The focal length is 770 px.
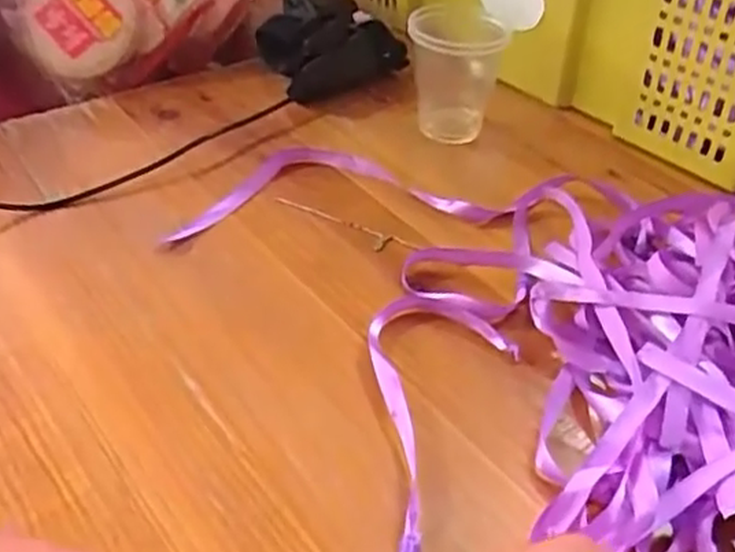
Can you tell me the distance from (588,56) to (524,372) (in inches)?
12.18

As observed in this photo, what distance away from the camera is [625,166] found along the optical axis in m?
0.550

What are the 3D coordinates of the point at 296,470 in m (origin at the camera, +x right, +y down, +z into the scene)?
(-0.030, 0.082, 0.322)

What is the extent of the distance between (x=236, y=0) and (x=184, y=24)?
45mm

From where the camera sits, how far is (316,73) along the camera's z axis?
0.562 m

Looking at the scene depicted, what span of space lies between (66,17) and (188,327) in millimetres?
312

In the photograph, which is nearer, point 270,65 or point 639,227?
point 639,227

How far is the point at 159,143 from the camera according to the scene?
1.695 ft

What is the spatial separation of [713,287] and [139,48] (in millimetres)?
451

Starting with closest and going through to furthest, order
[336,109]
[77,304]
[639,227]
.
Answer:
[77,304] < [639,227] < [336,109]

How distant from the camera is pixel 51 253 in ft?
1.435

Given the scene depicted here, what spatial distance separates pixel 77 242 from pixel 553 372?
0.275m

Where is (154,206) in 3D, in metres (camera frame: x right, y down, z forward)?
(-0.132, -0.043, 0.484)

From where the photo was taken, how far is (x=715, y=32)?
0.473 m

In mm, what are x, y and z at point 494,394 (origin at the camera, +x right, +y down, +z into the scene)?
(60, 56, 361)

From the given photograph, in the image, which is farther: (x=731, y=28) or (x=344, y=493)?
(x=731, y=28)

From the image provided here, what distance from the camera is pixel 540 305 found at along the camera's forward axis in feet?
1.289

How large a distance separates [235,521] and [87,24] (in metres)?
0.418

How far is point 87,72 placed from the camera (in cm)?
58.4

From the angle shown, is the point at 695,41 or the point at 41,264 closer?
the point at 41,264

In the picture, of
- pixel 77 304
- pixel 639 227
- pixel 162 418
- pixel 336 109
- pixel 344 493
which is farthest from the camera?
pixel 336 109

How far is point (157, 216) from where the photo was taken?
1.568 feet

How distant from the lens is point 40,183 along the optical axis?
1.556ft
